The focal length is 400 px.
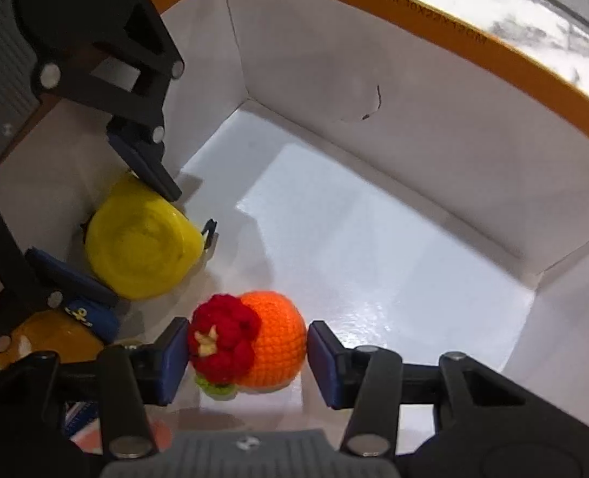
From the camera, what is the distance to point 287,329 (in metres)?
0.136

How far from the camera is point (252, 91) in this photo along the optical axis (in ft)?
0.741

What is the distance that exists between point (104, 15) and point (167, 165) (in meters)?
0.099

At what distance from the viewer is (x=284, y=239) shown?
205 millimetres

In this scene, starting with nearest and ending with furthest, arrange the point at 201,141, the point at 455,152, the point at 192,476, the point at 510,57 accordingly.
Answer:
the point at 192,476 → the point at 510,57 → the point at 455,152 → the point at 201,141

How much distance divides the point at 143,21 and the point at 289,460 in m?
0.159

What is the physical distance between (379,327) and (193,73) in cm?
15.2

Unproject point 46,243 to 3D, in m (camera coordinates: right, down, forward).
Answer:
(-0.111, 0.002, 0.158)

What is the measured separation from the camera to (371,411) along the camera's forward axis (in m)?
0.070

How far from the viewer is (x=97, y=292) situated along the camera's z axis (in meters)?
0.164

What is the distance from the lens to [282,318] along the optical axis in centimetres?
13.7

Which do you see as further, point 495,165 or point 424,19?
point 495,165

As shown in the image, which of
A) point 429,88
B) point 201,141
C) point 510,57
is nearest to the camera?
point 510,57

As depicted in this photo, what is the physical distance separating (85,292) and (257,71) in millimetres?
143

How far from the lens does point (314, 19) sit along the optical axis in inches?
5.98

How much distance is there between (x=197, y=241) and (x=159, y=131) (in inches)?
2.15

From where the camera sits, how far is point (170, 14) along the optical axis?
14.6 centimetres

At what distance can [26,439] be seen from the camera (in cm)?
4.8

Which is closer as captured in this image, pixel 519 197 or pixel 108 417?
pixel 108 417

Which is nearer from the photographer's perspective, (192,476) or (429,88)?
(192,476)

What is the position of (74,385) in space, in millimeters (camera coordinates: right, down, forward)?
(-50, 34, 79)

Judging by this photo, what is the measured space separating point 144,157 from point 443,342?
16.4cm

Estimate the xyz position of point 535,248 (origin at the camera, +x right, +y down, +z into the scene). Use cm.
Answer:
(12.1, 0.5, 17.7)
